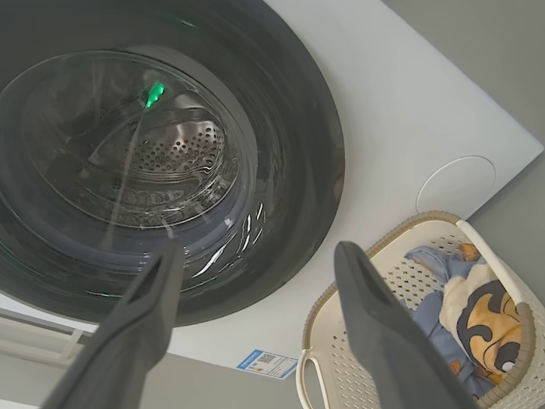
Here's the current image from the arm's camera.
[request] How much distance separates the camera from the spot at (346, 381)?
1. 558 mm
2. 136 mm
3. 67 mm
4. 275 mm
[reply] 1. 558 mm
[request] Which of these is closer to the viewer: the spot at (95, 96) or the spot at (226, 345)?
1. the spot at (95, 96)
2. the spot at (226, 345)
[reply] 1. the spot at (95, 96)
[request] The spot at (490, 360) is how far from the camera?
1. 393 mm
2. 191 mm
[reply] 1. 393 mm
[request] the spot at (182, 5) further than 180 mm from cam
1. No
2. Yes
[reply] 2. Yes
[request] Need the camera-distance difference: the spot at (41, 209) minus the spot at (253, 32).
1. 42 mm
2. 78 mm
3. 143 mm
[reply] 3. 143 mm
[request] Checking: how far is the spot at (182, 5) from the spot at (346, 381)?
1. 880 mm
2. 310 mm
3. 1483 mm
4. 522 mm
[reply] 4. 522 mm
